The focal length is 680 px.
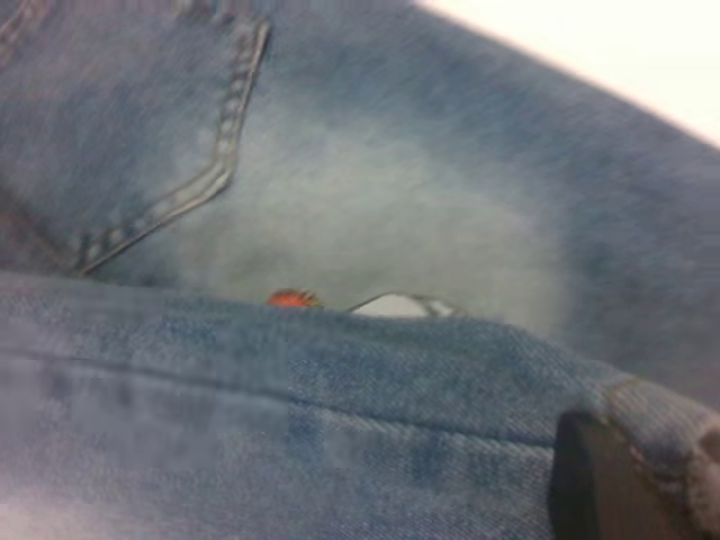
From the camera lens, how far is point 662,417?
0.119 m

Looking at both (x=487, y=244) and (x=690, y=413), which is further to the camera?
(x=487, y=244)

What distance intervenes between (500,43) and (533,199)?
0.202ft

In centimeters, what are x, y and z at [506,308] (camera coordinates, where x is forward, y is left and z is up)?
(22.0, -4.9, -1.1)

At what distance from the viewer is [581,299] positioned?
0.705 ft

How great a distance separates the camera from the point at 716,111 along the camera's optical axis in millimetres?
219

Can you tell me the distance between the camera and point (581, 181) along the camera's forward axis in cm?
22.4

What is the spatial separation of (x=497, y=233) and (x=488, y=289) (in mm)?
19

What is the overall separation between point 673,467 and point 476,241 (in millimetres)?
120

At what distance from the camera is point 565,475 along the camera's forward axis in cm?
11.5

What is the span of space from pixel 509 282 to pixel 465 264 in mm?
15

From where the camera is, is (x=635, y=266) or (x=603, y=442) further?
(x=635, y=266)

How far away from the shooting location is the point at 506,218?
0.226 meters

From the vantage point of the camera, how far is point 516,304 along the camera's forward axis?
0.719ft

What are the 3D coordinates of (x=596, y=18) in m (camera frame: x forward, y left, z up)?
(0.240, -0.084, 0.090)

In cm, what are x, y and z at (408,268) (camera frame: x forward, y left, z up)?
(23.1, -1.9, 0.3)

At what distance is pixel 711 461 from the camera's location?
106 mm

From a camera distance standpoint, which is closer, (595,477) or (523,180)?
(595,477)

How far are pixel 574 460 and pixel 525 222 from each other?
12.5cm

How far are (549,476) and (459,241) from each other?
114 millimetres

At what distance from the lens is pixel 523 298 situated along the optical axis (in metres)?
0.219
